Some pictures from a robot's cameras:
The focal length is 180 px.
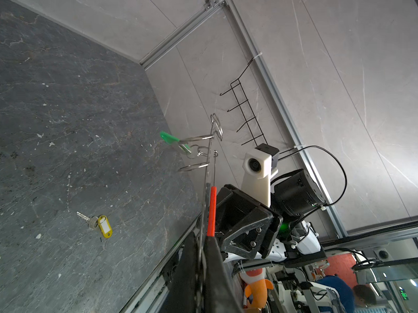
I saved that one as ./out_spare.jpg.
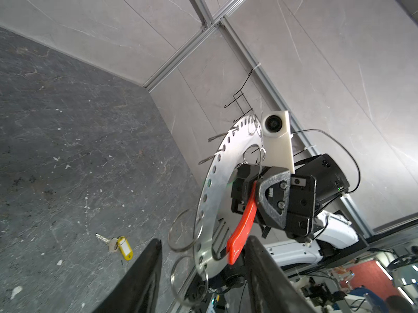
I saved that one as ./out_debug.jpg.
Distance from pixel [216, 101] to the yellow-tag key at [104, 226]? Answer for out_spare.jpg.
I get 62.1 cm.

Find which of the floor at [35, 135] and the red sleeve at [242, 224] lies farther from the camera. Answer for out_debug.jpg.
the floor

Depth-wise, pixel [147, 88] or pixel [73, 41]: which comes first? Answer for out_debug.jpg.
Pixel [73, 41] is closer to the camera.

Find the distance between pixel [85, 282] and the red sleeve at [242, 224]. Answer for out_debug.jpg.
I get 31.0 cm.

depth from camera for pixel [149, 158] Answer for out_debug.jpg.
Looks like 60.3 cm.

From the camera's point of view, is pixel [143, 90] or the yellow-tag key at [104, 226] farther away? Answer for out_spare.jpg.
Pixel [143, 90], it's more distant.

